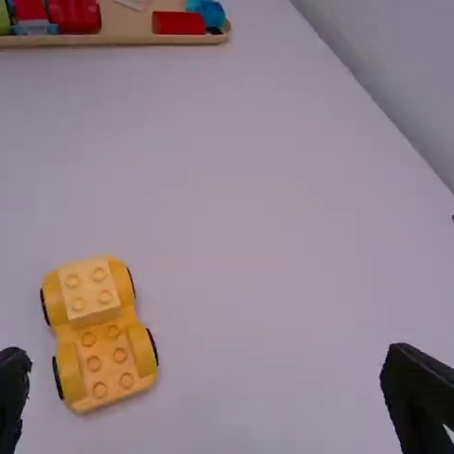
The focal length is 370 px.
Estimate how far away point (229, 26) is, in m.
0.506
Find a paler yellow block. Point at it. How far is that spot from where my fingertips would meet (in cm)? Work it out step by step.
Where the fingertips would meet: pixel (208, 367), depth ≈ 9.5 cm
Paler yellow block: pixel (106, 358), depth ≈ 22.9 cm
Ahead = object depth - fingertip depth = 22.9 - 9.5 = 13.4 cm
Right of the fingertips ≈ -6.2 cm
Down from the fingertips ≈ 4.4 cm
Total distance = √(ahead² + right² + down²) = √(13.4² + (-6.2)² + 4.4²) = 15.4 cm
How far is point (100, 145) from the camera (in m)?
0.355
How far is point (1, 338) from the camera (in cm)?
24.3
